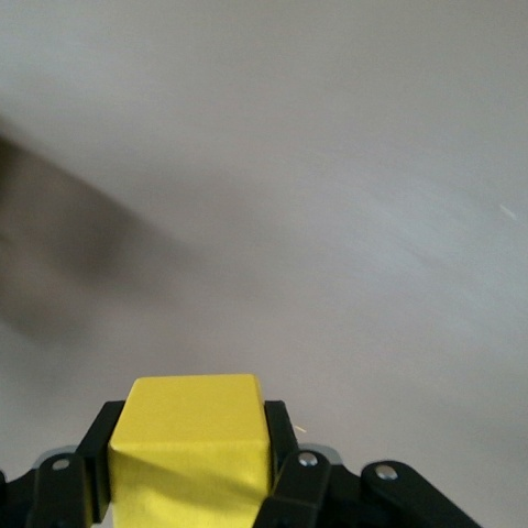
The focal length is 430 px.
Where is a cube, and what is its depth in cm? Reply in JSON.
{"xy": [187, 440], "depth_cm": 12.8}
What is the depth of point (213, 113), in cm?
39.1
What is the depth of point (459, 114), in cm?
36.2
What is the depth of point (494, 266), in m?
0.378
